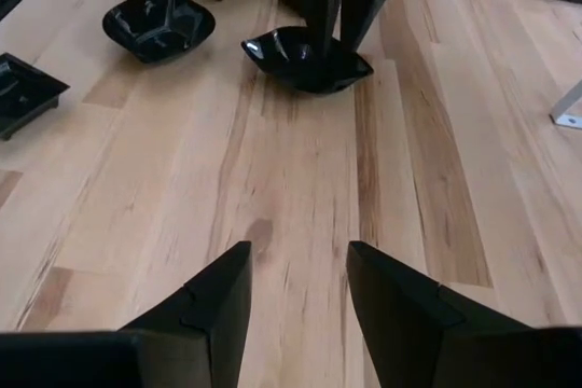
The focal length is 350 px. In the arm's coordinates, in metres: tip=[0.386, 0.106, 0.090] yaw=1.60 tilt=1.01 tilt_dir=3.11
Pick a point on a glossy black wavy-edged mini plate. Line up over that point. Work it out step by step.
Glossy black wavy-edged mini plate: pixel (316, 74)
Going straight down, the gripper lands at: (275, 339)
Gap right in the image ≈ 0.033 m
Gap up in the image ≈ 0.206 m
Image right, in the arm's axes = (cos(yaw), sin(yaw)) = (cos(1.60), sin(1.60)) = (-0.029, 1.000)
Image up, in the arm's axes = (-sin(yaw), cos(yaw)) = (-1.000, -0.029)
Move = gap right × image right + gap up × image up = 0.033 × (-0.029, 1.000) + 0.206 × (-1.000, -0.029) = (-0.207, 0.027) m
New position = tip + move = (0.386, 0.106) + (-0.207, 0.027) = (0.179, 0.133) m
Length of the move = √((-0.207)² + 0.027²) = 0.209 m
Already lined up (within 0.02 m)? 0.209 ≥ 0.02, so no
